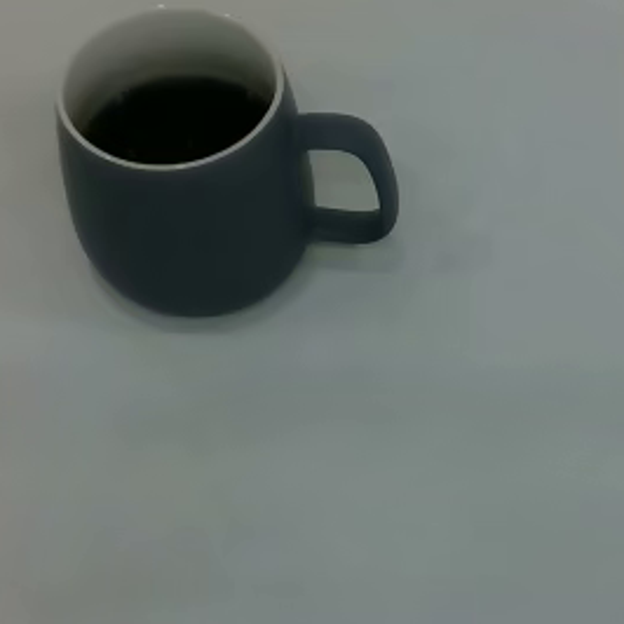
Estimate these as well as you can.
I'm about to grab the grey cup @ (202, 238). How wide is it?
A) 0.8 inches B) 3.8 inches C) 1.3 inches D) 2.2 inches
B

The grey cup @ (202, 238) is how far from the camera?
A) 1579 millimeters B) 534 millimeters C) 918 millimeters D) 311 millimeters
B

